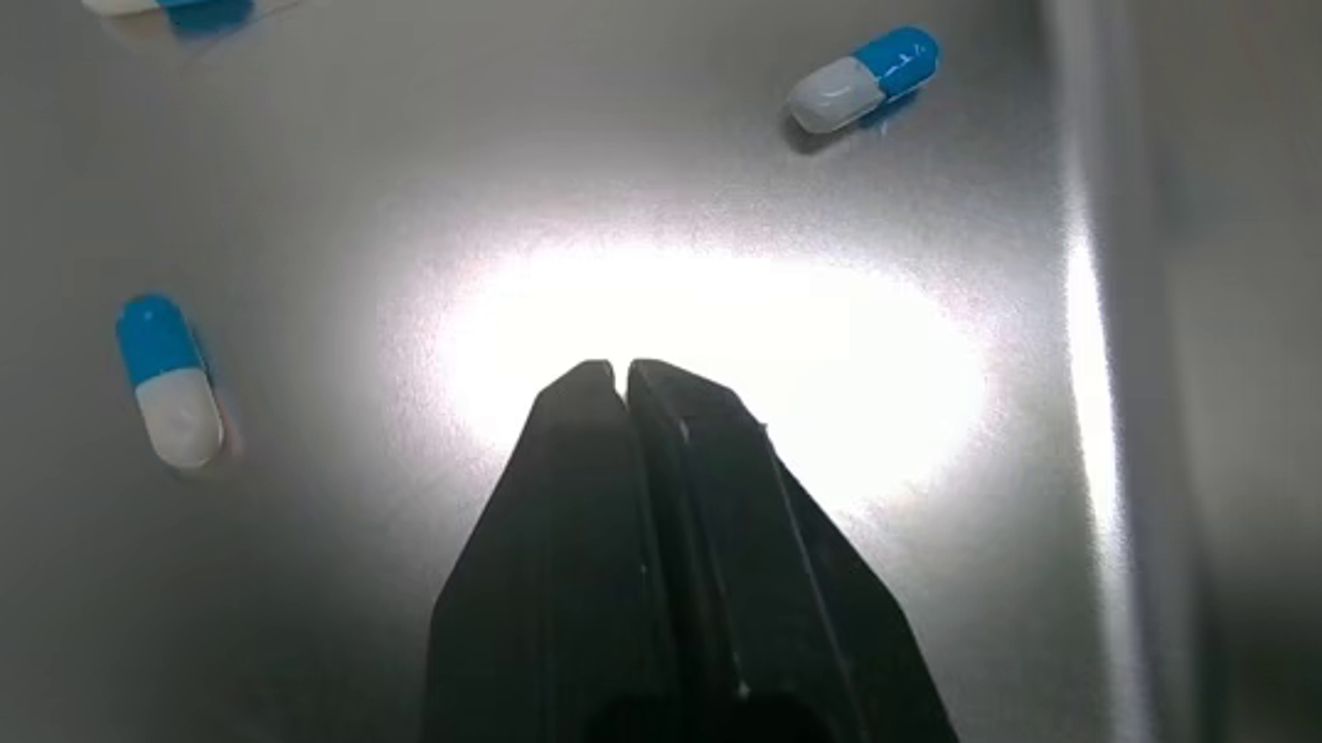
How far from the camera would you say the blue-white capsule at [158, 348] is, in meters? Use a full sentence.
From the lens, the blue-white capsule at [158, 348] is about 0.10 m away.
